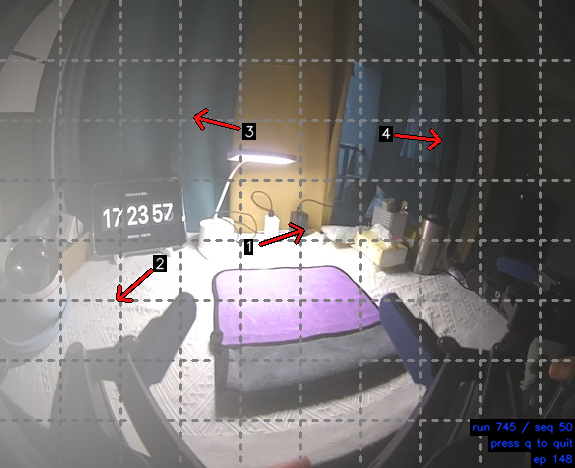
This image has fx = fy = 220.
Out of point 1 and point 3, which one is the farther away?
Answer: point 1
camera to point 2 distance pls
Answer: ~30.7cm
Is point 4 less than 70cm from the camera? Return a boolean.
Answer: false
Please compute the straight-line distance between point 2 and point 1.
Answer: ~50.3cm
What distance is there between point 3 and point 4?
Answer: ~188.8cm
